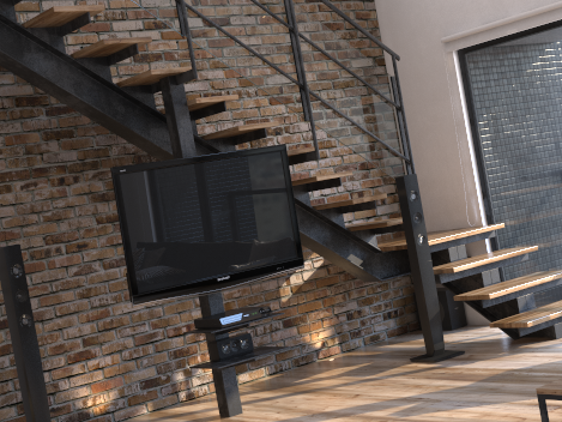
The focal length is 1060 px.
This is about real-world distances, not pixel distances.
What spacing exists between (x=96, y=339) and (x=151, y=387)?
1.64 ft

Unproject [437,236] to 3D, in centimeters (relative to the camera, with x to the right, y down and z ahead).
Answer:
(110, 18, 745)

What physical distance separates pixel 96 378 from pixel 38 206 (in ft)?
3.64

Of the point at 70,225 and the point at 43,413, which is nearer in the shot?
the point at 43,413

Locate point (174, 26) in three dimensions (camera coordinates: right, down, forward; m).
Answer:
(-0.60, -1.04, 5.99)

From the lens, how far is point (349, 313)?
25.8 ft

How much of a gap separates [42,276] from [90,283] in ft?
1.06

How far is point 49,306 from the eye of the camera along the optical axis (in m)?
6.40

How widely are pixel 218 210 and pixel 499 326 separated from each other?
1.97 metres

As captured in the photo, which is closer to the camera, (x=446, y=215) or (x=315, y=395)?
(x=315, y=395)

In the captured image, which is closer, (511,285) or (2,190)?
(2,190)

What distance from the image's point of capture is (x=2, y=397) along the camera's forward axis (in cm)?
617

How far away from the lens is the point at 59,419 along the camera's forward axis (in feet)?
20.9

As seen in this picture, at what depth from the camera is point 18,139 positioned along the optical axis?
21.0ft

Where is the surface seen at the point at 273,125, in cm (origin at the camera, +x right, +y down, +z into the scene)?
(-4, -52, 644)

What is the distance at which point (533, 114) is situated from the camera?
739 cm

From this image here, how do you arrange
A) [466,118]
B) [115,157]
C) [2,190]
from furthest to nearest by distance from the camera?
[466,118], [115,157], [2,190]

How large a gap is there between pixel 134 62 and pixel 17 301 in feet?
6.20

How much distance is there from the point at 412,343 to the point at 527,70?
2.10 metres

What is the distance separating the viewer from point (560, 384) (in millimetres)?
3858

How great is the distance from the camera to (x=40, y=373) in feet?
19.4

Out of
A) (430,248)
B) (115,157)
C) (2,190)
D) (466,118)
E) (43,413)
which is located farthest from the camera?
(466,118)

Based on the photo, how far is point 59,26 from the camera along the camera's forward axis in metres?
6.03
